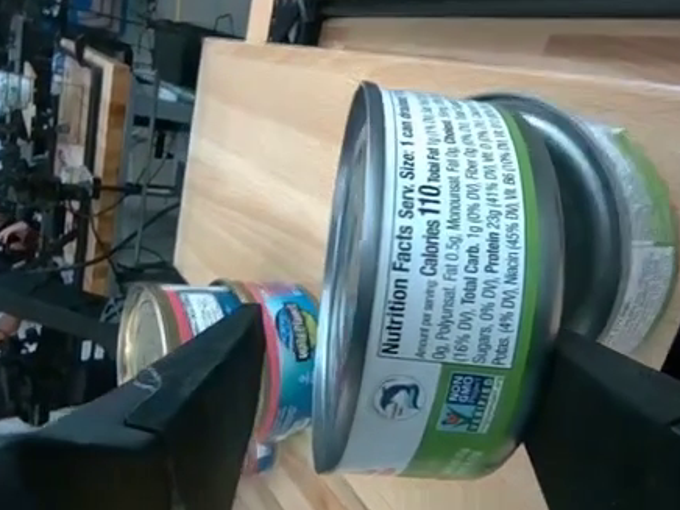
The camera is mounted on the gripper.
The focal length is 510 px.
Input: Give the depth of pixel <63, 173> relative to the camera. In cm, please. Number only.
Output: 167.5
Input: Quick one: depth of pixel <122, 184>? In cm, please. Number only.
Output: 148.7
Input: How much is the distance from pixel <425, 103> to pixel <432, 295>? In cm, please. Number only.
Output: 3.7
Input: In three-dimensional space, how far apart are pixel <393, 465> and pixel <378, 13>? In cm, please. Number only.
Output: 42.3
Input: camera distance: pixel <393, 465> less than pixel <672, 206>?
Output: yep
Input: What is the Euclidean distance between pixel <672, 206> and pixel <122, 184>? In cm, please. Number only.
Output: 155.0
